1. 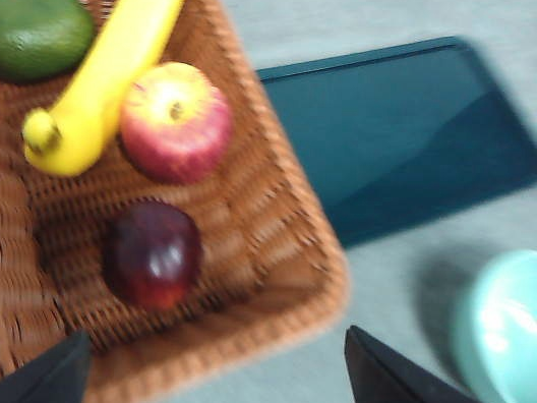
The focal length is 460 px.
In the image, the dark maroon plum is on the left.
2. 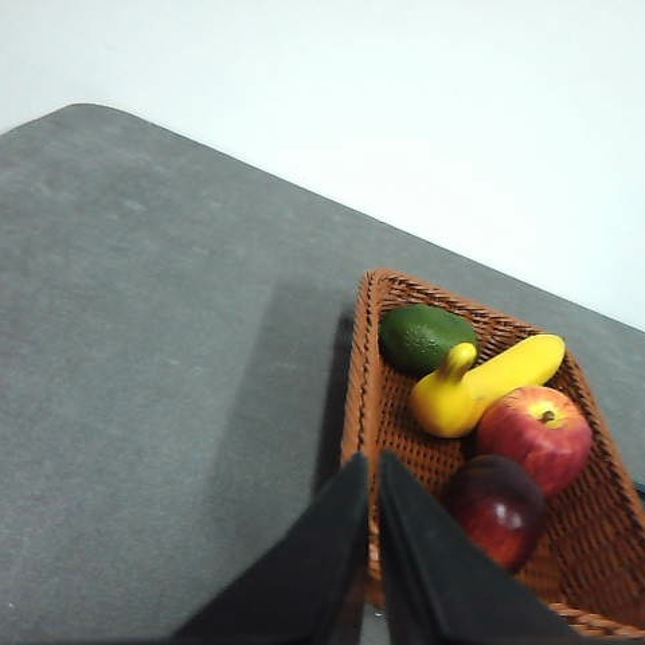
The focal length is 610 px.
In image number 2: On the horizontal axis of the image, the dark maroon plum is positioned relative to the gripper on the right.
